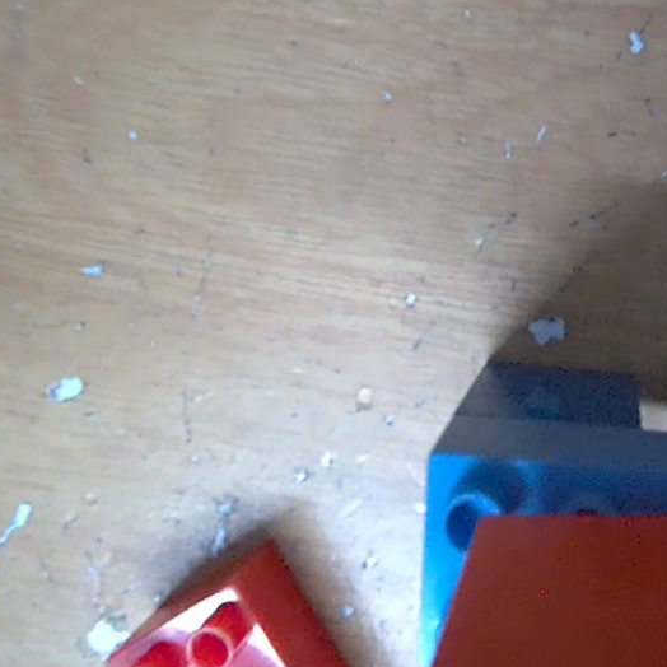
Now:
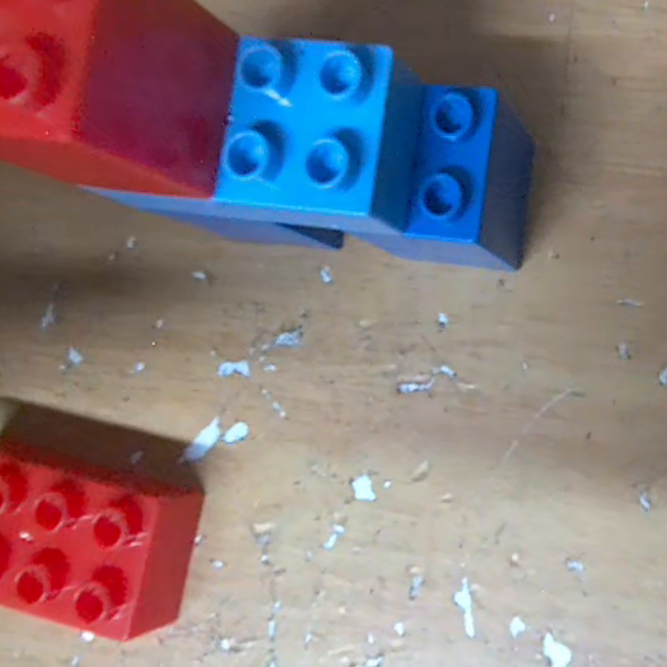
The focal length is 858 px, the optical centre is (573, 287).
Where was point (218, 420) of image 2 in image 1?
out of view
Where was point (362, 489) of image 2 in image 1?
out of view
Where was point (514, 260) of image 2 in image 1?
out of view
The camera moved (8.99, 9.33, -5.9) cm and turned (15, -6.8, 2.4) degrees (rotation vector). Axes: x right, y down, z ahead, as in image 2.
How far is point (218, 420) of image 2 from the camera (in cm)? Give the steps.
Match in image 1: out of view, so can't triangulate
Estimated depth ~ 22.0 cm
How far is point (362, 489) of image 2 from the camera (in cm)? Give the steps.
Match in image 1: out of view, so can't triangulate
Estimated depth ~ 21.1 cm
